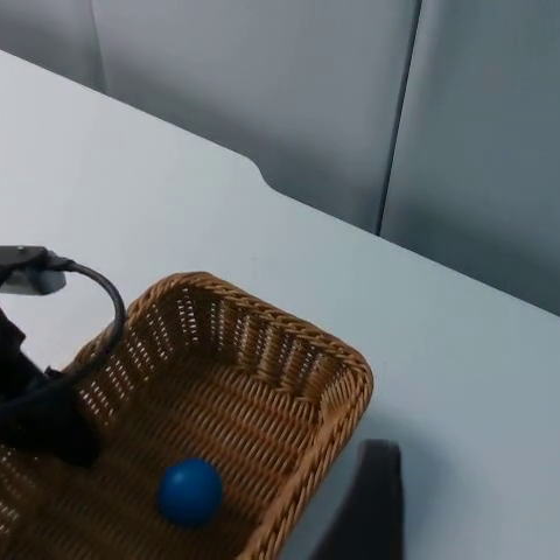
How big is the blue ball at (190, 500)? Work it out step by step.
Physical size ~ 4.5 cm
Edges: (190, 459), (190, 526)
Apparent size = 526 - 459 = 67 px
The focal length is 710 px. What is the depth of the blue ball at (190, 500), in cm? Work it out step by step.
Depth = focal length * physical size / apparent size = 710 * 4.5 / 67 = 47.7 cm
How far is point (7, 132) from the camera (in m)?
0.776
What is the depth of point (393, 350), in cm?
64.0
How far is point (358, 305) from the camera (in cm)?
67.1
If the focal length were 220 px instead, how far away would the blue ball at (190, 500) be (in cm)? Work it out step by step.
Depth = focal length * physical size / apparent size = 220 * 4.5 / 67 = 14.8 cm
